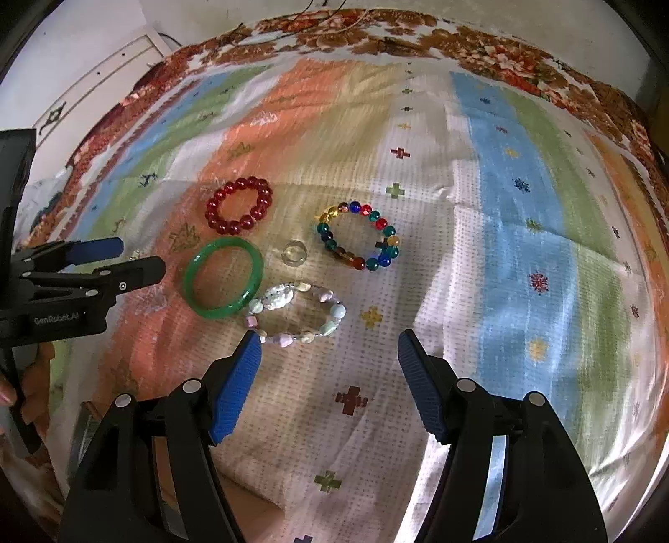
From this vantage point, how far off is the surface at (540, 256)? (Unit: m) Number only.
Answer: 0.178
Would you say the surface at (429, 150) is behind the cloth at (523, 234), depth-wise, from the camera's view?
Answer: Yes.
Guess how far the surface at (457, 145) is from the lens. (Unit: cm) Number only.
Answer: 23.9
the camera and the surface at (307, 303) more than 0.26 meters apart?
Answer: No.
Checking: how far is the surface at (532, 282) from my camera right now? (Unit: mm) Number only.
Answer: 170
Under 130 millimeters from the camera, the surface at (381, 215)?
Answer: No.
